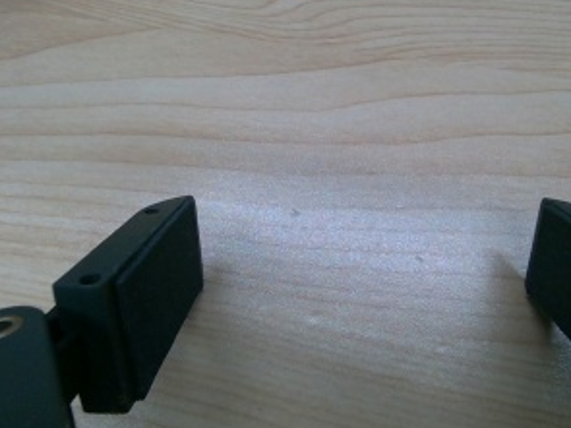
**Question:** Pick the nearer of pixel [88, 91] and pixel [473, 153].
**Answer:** Pixel [473, 153].

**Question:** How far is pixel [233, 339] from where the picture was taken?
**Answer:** About 9.6 cm.

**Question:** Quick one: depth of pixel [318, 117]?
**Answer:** About 12.2 cm.

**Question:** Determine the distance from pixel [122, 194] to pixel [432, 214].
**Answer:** About 8.2 cm.

